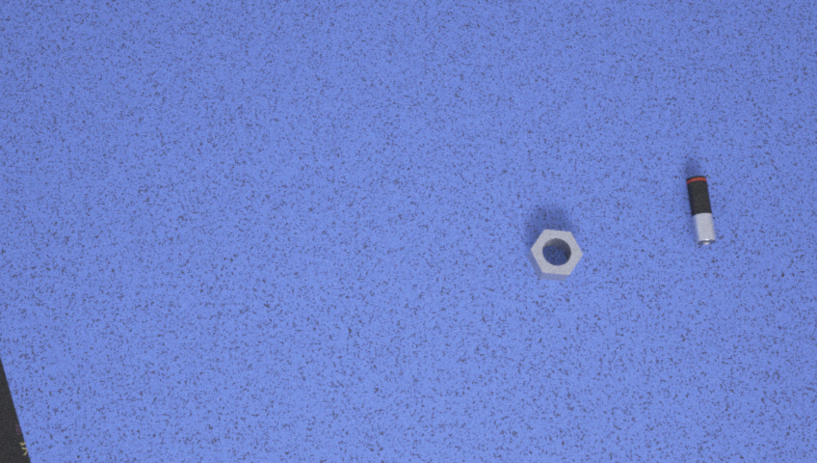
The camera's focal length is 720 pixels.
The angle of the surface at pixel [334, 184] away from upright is 90°.
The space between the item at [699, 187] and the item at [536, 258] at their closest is 9 cm.
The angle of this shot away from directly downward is 19°.
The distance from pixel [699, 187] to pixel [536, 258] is 13 cm.
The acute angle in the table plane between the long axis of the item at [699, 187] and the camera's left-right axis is 89°.
